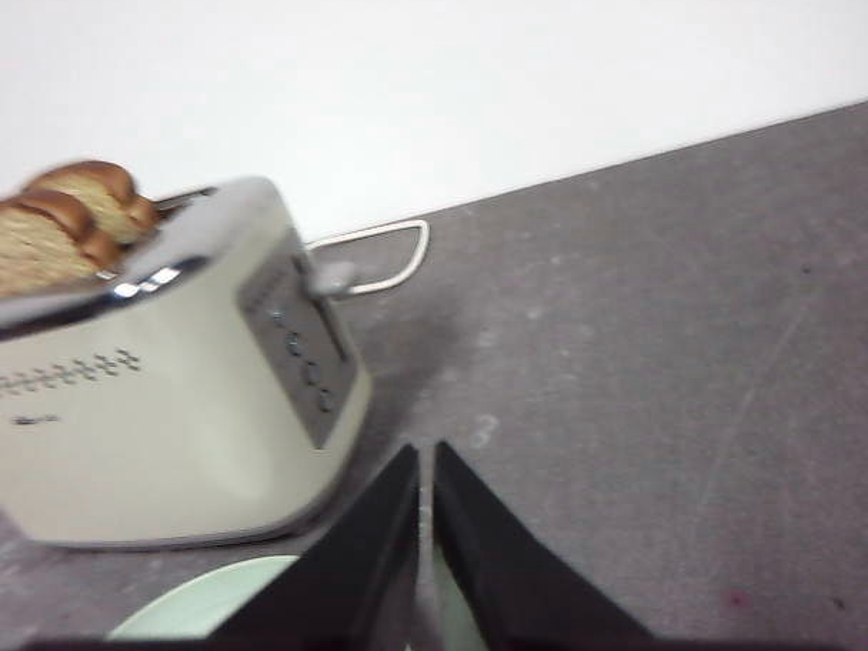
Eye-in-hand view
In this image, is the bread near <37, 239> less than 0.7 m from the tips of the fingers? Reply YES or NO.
YES.
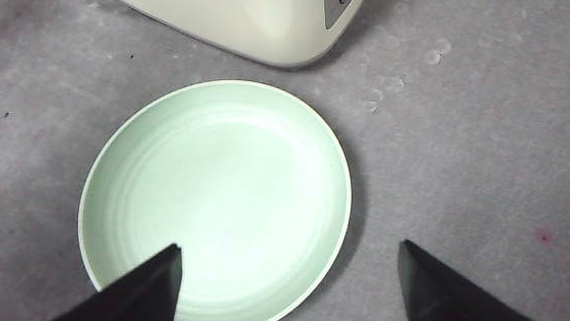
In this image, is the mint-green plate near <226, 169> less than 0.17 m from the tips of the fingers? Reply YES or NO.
NO.
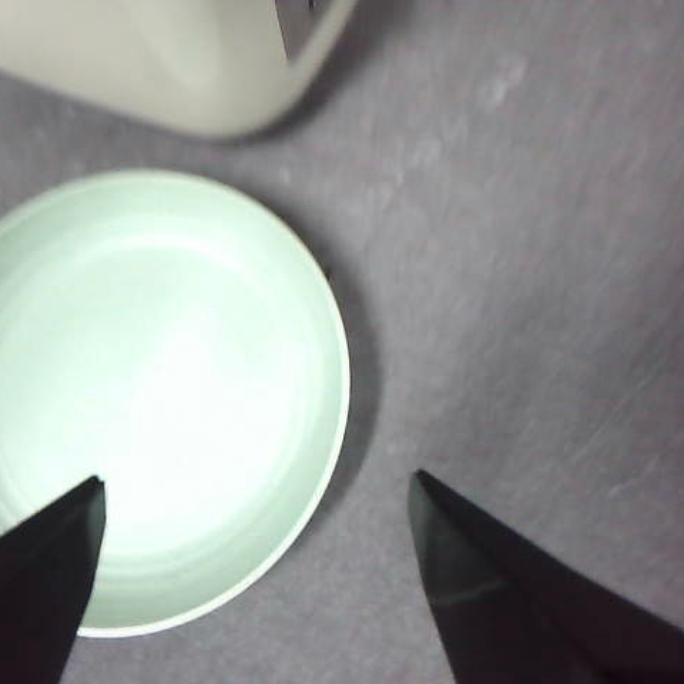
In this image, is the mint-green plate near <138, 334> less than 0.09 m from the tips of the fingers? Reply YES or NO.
NO.
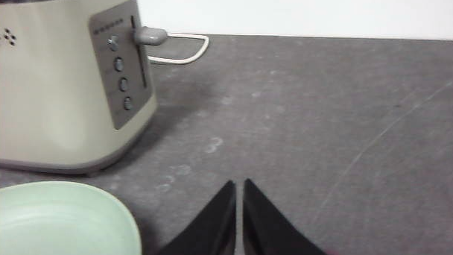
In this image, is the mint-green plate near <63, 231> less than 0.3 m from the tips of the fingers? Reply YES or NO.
YES.
